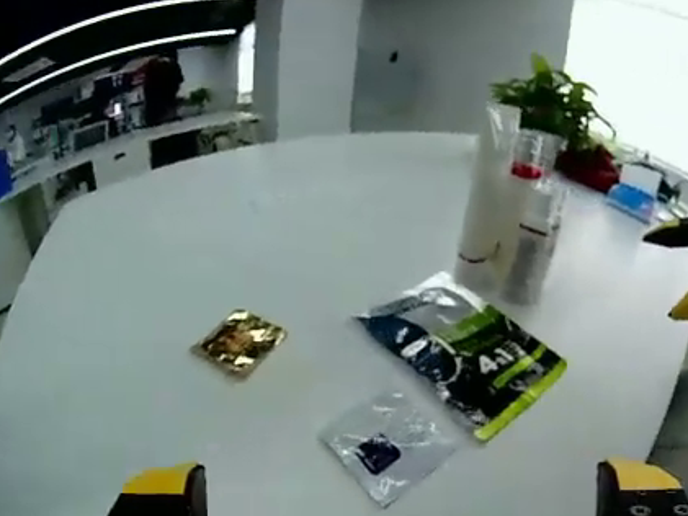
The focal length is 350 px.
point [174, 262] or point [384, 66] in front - point [174, 262]
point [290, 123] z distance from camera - 2.615 m
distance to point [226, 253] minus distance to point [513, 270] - 0.103 m
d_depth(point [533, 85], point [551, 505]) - 0.722 m
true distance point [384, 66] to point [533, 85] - 2.445 m
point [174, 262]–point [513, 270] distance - 0.386 m
